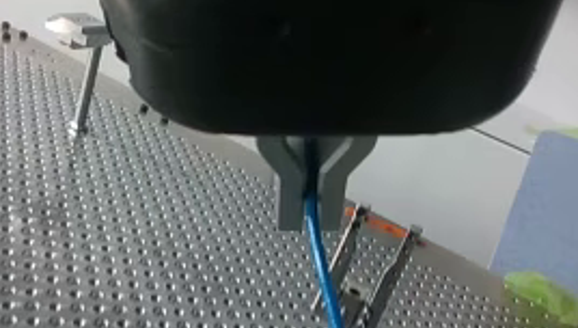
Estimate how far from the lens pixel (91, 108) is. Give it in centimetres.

About 72 cm

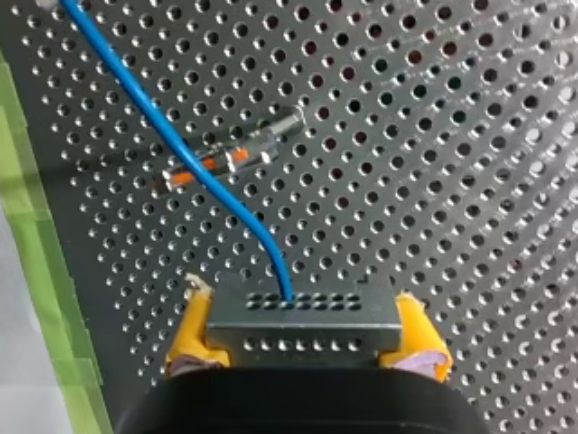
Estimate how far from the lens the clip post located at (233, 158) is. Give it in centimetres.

About 20 cm

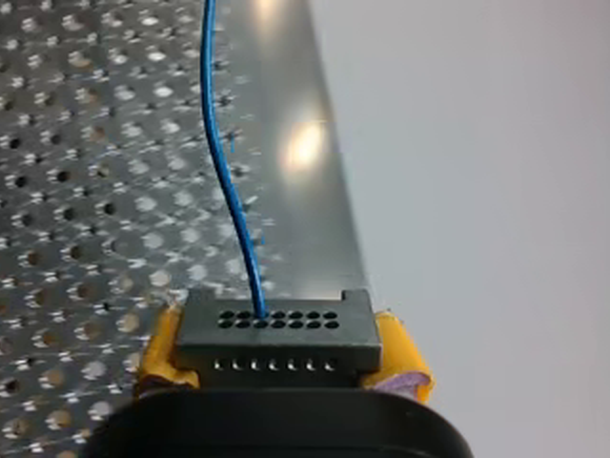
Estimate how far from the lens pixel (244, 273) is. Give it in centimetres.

About 30 cm

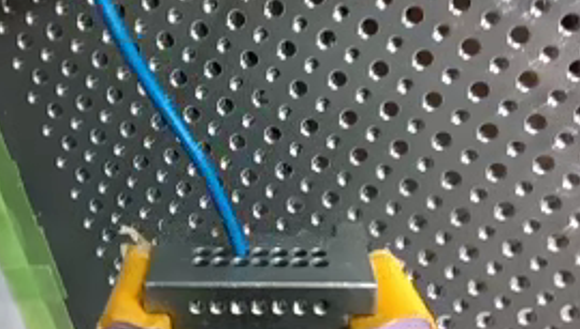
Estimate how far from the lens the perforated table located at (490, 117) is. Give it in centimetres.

About 30 cm

